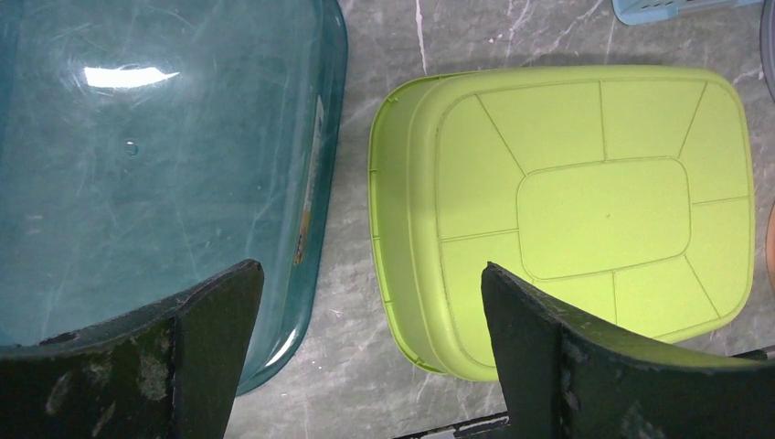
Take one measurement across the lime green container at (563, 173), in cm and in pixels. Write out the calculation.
Physical size ≈ 33.8 cm
Opposite edges: (372, 235), (752, 203)
Size in pixels = sqrt((752 - 372)^2 + (235 - 203)^2) = 381 px
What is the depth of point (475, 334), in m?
0.293
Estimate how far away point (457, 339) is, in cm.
29.0
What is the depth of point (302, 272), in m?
0.341
